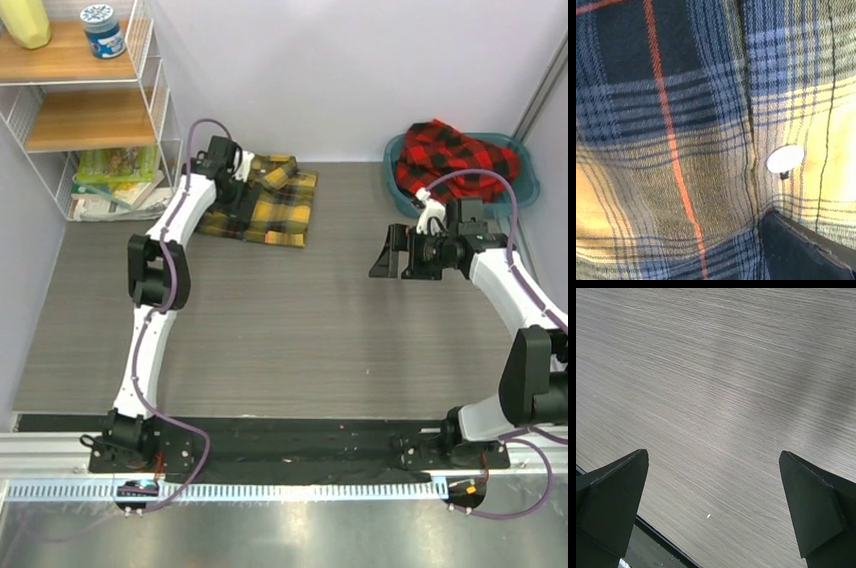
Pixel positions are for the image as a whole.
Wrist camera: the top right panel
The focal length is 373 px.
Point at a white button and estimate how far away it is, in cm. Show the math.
Location: (785, 159)
Edges: (767, 167), (803, 149)
Size in the image = √((803 − 767)² + (167 − 149)²) = 40 px
Physical size ≈ 1.5 cm
Depth = focal length × physical size ÷ size in the image = 373 × 1.5 ÷ 40 = 14.0 cm
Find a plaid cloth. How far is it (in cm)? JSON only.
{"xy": [642, 113], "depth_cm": 13.5}
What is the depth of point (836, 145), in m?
0.14
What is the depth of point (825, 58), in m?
0.13
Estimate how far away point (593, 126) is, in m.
0.14
